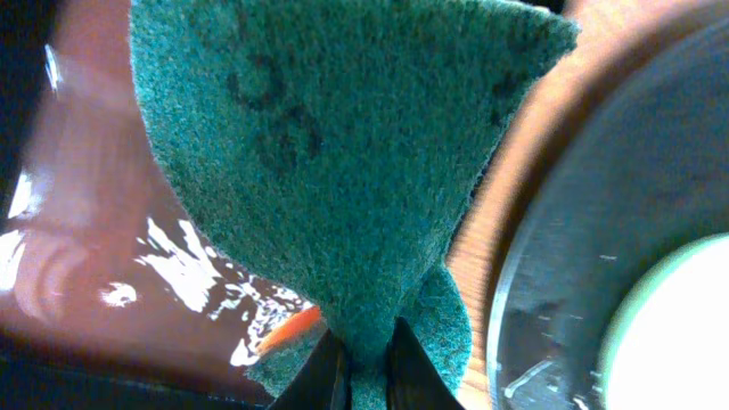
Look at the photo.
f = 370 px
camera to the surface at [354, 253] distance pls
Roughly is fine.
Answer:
7 centimetres
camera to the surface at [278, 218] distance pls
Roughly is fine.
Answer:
8 centimetres
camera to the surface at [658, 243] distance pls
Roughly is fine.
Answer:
24 centimetres
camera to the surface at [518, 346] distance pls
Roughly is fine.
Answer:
24 centimetres
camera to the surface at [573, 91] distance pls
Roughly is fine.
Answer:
20 centimetres
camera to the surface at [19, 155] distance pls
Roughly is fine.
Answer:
15 centimetres
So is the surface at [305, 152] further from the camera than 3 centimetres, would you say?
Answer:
yes
